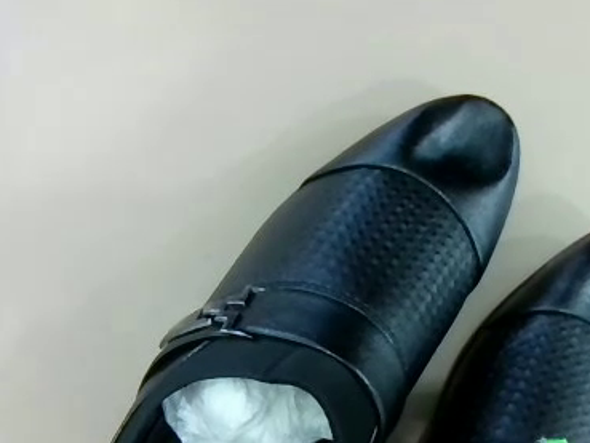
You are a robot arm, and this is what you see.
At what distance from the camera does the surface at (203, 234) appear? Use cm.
The depth is 26.6 cm.
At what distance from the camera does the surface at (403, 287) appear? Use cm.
The depth is 20.2 cm.
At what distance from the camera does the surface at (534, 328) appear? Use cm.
The depth is 22.0 cm.
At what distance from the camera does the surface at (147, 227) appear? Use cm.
The depth is 26.5 cm.
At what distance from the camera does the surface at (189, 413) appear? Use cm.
The depth is 17.5 cm.
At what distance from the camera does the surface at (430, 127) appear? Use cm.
The depth is 24.3 cm.
